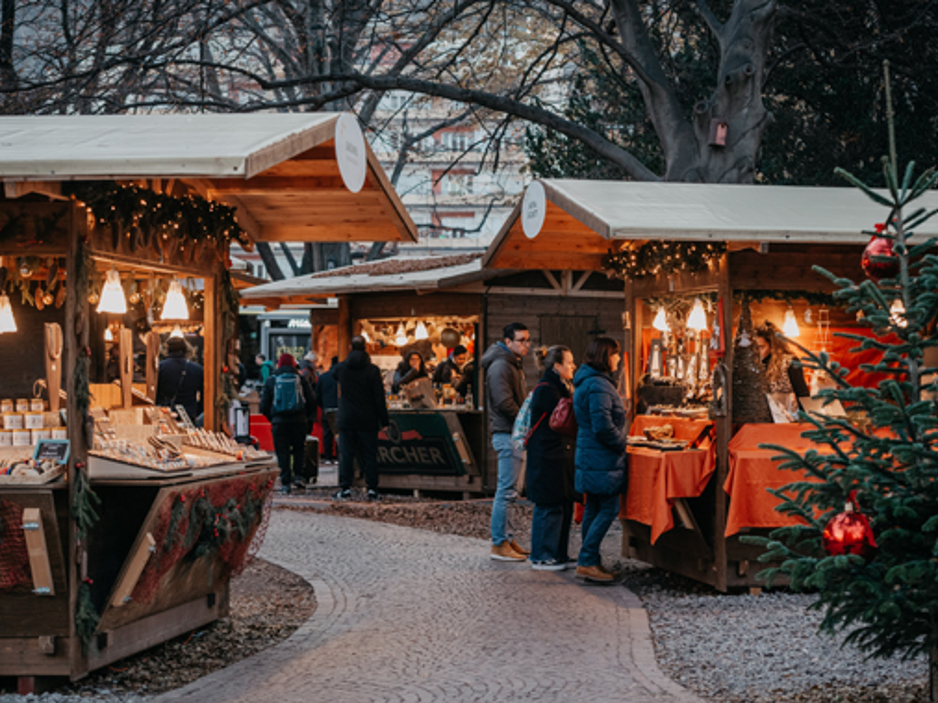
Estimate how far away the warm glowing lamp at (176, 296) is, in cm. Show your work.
Edge pixels: (174, 278), (174, 319)
Actual span ~ 29.0 cm
Span in pixels = 319 - 278 = 41 px
Focal length ~ 1190 px
Depth = focal length * actual span / span in pixels = 1190 * 29.0 / 41 = 841.7 cm
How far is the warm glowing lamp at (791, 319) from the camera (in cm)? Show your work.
Edge pixels: (787, 307), (796, 337)
Actual span ~ 25.6 cm
Span in pixels = sqrt((796 - 787)**2 + (337 - 307)**2) = 31 px
Depth = focal length * actual span / span in pixels = 1190 * 25.6 / 31 = 982.7 cm
